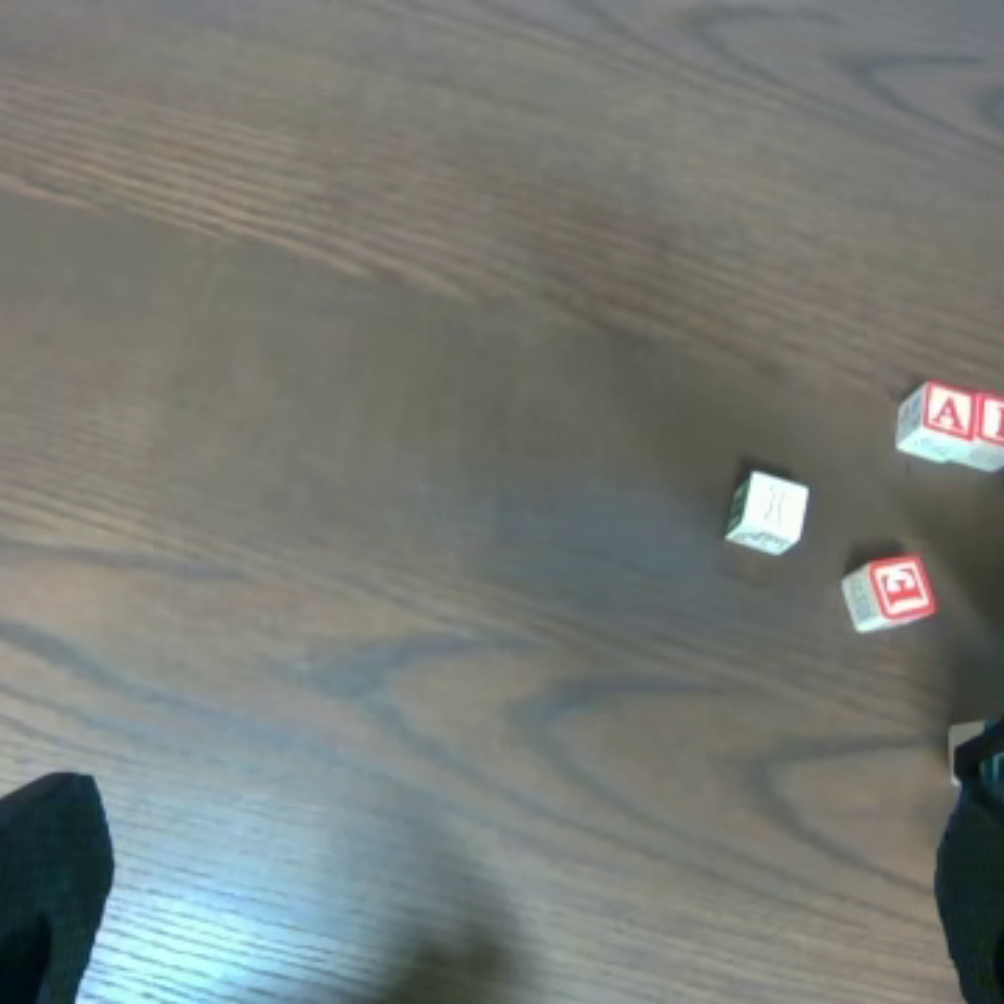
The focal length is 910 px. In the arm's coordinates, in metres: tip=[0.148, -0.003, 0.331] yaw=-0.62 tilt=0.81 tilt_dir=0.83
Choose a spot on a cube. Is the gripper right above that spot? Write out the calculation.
Cube: pixel (768, 514)
Going straight down, the gripper lands at: (417, 826)
Offset right in the picture ≈ 0.167 m
Offset up in the picture ≈ 0.149 m
Picture right, in the arm's axes = (cos(yaw), sin(yaw)) = (cos(-0.62), sin(-0.62)) = (0.814, -0.581)
Picture up, in the arm's axes = (-sin(yaw), cos(yaw)) = (0.581, 0.814)
Move = offset right × picture right + offset up × picture up = 0.167 × (0.814, -0.581) + 0.149 × (0.581, 0.814) = (0.223, 0.024) m
Target = tip + move = (0.148, -0.003) + (0.223, 0.024) = (0.371, 0.021) m
Distance to move = √(0.223² + 0.024²) = 0.224 m
Lined up (within 0.02 m)? 0.224 ≥ 0.02, so no
